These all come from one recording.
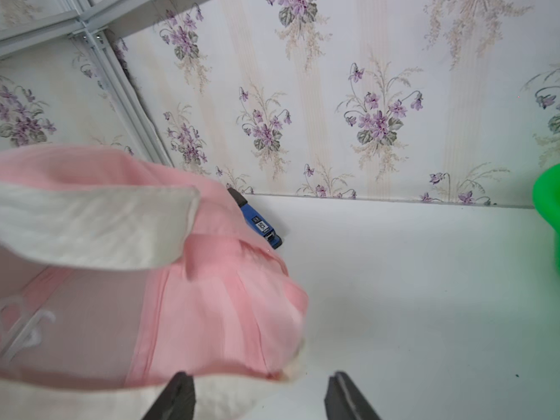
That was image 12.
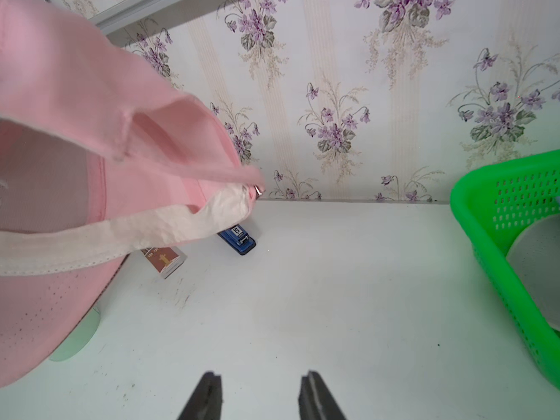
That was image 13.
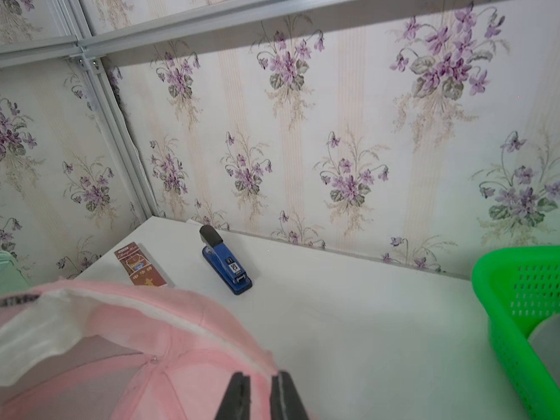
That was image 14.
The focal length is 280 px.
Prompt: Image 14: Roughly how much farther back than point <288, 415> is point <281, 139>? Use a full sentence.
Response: Seen from the camera, point <281, 139> lies further off than point <288, 415> by about 460 millimetres.

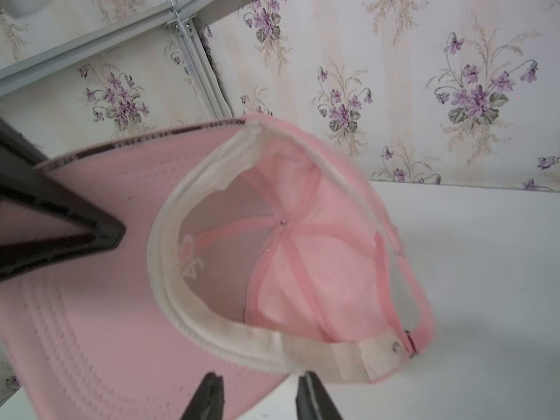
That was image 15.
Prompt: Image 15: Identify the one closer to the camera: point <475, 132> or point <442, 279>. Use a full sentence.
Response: In the depth comparison of point <475, 132> and point <442, 279>, the closer one is point <442, 279>.

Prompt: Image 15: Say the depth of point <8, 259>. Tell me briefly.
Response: Point <8, 259> appears at a camera distance of 108 millimetres.

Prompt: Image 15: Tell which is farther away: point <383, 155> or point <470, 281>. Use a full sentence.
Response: Between point <383, 155> and point <470, 281>, the more distant from the lens is point <383, 155>.

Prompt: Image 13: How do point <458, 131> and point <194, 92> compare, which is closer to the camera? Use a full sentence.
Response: In the depth comparison of point <458, 131> and point <194, 92>, the closer one is point <458, 131>.

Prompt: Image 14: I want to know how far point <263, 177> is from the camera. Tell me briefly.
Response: The depth of point <263, 177> is 582 millimetres.

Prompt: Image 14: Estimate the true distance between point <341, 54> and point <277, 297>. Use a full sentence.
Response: A straight line from point <341, 54> to point <277, 297> would be 358 millimetres long.

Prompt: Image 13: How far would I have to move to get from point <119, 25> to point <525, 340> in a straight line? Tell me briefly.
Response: Going straight from point <119, 25> to point <525, 340> covers 696 millimetres.

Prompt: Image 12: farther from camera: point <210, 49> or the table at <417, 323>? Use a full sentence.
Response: Between point <210, 49> and the table at <417, 323>, the greater distance from the camera belongs to point <210, 49>.

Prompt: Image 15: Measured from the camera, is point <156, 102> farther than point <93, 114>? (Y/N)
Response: Y

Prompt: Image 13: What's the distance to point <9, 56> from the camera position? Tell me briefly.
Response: Measured from the camera, point <9, 56> is 111 millimetres away.

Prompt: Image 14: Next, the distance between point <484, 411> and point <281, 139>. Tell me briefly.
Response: Point <484, 411> and point <281, 139> sit about 443 millimetres from each other.

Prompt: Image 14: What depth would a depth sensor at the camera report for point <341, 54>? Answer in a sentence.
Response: The distance from the camera to point <341, 54> comes out to 433 millimetres.

